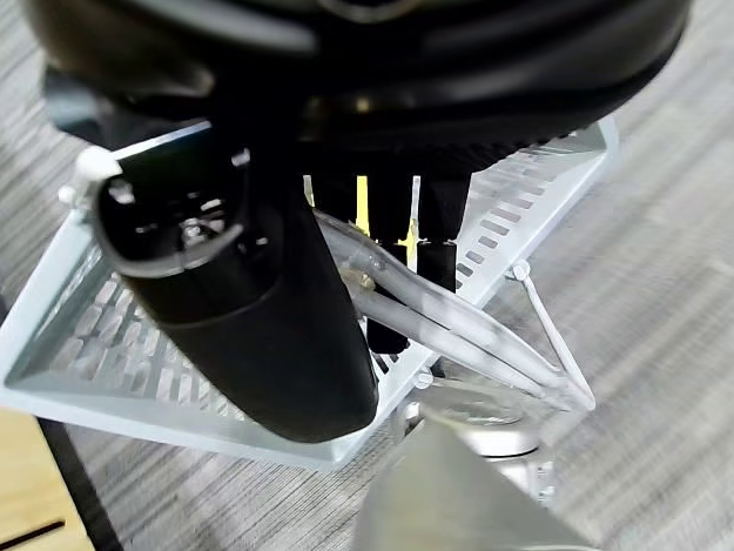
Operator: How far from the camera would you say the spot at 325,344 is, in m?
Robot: 0.073 m, roughly.
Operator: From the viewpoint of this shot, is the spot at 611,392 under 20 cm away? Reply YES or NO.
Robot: NO
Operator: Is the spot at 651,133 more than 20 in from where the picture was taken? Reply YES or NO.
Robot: YES
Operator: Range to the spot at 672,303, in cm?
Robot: 58.9 cm.
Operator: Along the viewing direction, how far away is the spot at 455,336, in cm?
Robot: I'd estimate 11.6 cm.
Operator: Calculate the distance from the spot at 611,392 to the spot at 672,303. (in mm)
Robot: It's about 184 mm.
